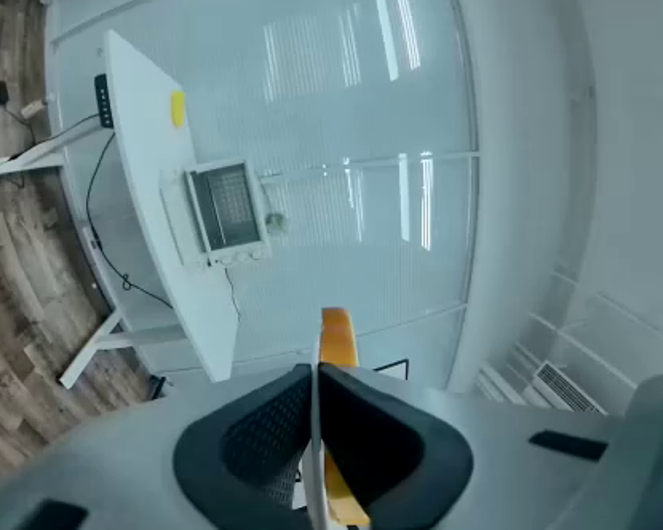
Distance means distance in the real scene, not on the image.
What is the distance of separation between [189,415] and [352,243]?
3.685 ft

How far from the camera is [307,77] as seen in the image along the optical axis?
85.5 centimetres

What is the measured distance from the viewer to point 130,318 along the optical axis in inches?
41.49

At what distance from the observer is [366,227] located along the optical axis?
1148 millimetres

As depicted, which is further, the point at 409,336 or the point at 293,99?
the point at 409,336

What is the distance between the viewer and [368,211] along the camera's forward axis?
112.0 centimetres

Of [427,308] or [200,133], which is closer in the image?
[200,133]

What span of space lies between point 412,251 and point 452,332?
69.9 cm

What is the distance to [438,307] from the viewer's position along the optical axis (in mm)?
1411

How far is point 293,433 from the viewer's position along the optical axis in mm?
89

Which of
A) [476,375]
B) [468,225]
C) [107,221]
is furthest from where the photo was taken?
[476,375]

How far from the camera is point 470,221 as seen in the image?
1.24 metres

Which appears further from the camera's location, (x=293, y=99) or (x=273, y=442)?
(x=293, y=99)

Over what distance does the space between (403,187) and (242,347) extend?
3.950 feet

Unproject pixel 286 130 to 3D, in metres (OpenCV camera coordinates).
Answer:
(-0.183, -0.578, 0.924)

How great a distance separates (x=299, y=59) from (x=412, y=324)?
150.7 cm

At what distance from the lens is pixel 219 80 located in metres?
0.79

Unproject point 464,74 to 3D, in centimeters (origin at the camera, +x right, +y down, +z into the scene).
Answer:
(70.5, -95.1, 95.0)

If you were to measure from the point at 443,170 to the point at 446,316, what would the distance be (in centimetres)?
87.7

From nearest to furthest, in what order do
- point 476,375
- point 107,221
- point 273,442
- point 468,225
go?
point 273,442, point 107,221, point 468,225, point 476,375

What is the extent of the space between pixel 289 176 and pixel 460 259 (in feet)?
3.41

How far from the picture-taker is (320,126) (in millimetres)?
944

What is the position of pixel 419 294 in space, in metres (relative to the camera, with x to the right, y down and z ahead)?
(0.498, 0.170, 1.347)
